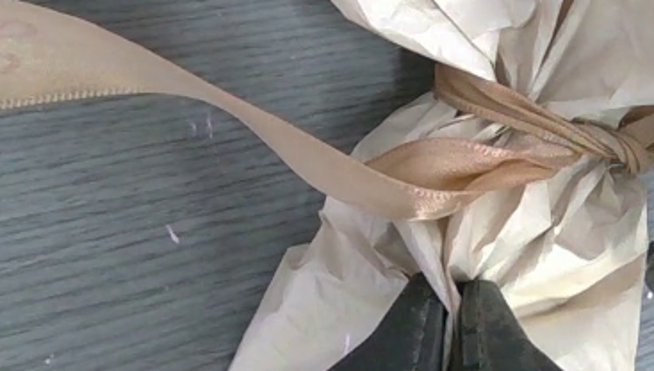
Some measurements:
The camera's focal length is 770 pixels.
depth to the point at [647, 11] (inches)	5.1
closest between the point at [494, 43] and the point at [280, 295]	point at [494, 43]
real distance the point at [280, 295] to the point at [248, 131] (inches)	1.3
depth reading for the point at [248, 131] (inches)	6.4
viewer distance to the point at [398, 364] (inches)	3.9
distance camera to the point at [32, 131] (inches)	6.0
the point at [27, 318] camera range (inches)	6.1
